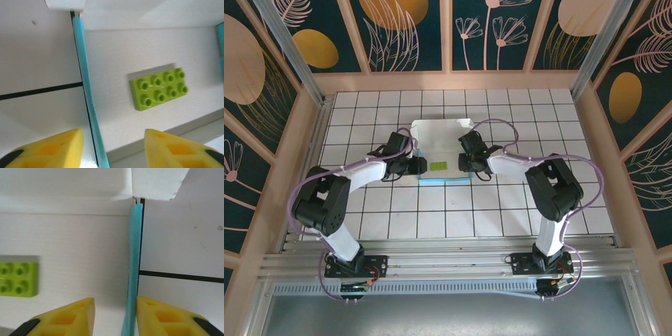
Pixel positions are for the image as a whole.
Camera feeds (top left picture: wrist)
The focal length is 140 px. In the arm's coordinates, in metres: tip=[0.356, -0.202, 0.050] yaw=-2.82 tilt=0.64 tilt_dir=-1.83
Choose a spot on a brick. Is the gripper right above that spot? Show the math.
Brick: pixel (161, 87)
Going straight down, the gripper lands at: (99, 125)
Gap right in the image ≈ 0.066 m
Gap up in the image ≈ 0.034 m
Image right, in the arm's axes = (cos(yaw), sin(yaw)) = (cos(-2.82), sin(-2.82)) = (-0.949, -0.316)
Image up, in the arm's axes = (-sin(yaw), cos(yaw)) = (0.316, -0.949)
Move = gap right × image right + gap up × image up = 0.066 × (-0.949, -0.316) + 0.034 × (0.316, -0.949) = (-0.052, -0.053) m
New position = tip + move = (0.356, -0.202) + (-0.052, -0.053) = (0.304, -0.255) m
Length of the move = √((-0.052)² + (-0.053)²) = 0.074 m
Lined up (within 0.02 m)? 0.074 ≥ 0.02, so no
